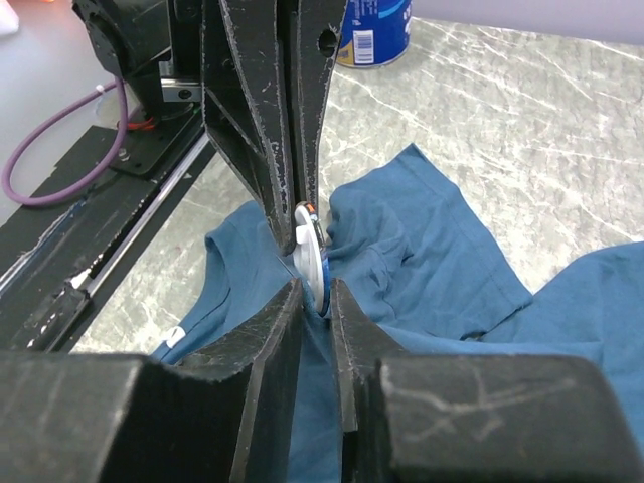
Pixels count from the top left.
I want to know how far the clothing at pixel x=443, y=262 is from the camera.
Approx. 315 mm
What depth does the camera see the point at x=237, y=67 at?
Approx. 140 mm
What distance is the brooch at pixel x=312, y=264 from the camera at?
Approx. 147 mm
What's the camera's distance to the point at x=338, y=116?
Approx. 424 mm
From the viewpoint of this shot, is the point at x=69, y=57 under 400 mm away? Return a boolean.
False
